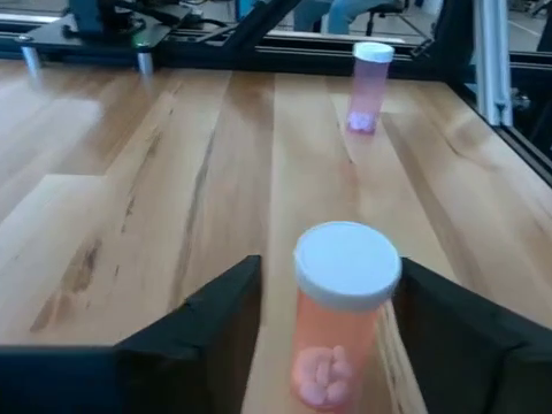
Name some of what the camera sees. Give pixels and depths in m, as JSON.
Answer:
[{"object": "bottle", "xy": [345, 311], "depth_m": 0.088}]

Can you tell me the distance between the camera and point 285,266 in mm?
173

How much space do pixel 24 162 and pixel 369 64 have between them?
231 mm

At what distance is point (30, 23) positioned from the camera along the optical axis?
42.4 centimetres

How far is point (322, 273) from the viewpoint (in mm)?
90

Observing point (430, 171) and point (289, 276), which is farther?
point (430, 171)

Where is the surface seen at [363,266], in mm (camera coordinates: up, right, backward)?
(-14, 21, -89)

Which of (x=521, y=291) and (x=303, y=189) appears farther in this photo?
(x=303, y=189)

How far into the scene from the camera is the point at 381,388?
0.13 m

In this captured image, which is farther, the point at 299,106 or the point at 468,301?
the point at 299,106

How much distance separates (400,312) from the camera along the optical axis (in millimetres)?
95

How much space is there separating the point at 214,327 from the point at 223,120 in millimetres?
250

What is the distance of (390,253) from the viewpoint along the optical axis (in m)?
0.09

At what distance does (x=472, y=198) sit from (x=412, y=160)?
0.05m

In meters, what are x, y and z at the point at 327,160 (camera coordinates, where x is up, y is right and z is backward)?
(0.032, 0.035, -0.252)

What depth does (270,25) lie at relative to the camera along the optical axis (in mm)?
362

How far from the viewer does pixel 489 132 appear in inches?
11.63

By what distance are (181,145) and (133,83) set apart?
134 millimetres
